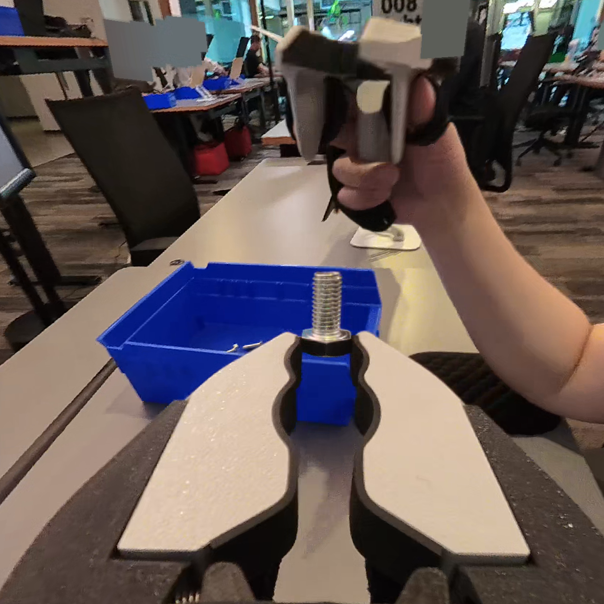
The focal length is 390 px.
measured depth of the spot at [222, 246]: 103.7 centimeters.
camera-to-spot at [521, 205] distance: 320.6 centimeters.
depth at the spot at [501, 240]: 34.9 centimeters.
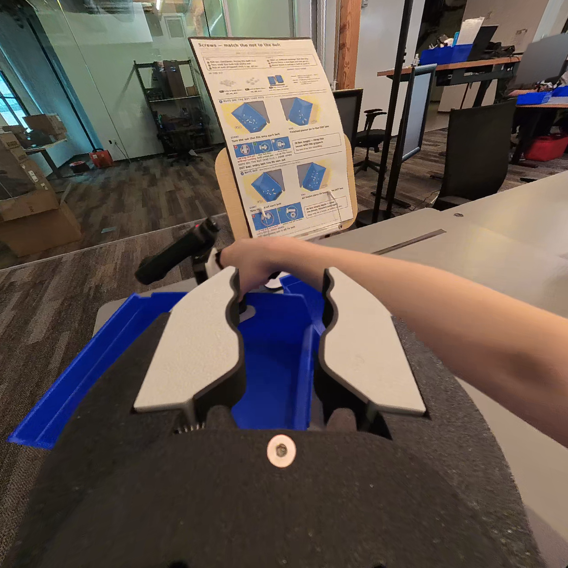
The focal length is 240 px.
measured depth of the spot at [203, 71]: 47.3 centimeters.
camera-to-spot at [271, 184] distance: 53.7 centimeters.
depth at the spot at [37, 396]: 125.3 centimeters.
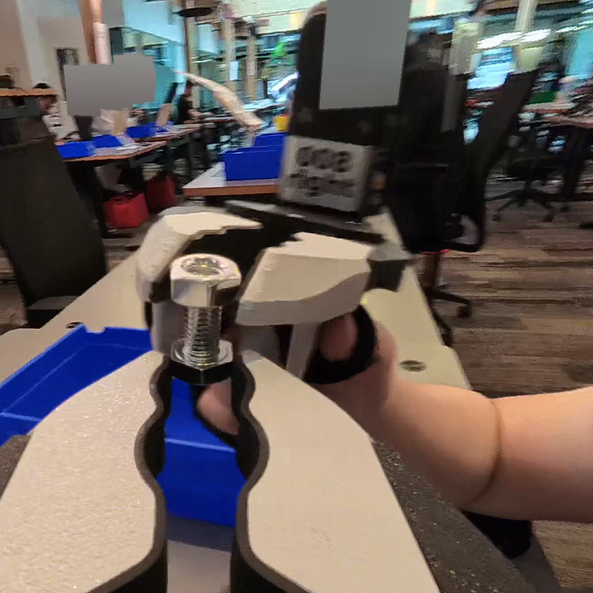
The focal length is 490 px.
measured depth of the spot at [89, 455]: 8.0 centimeters.
camera-to-spot at [58, 252] distance: 144.6 centimeters.
depth at the spot at [483, 199]: 228.3 centimeters.
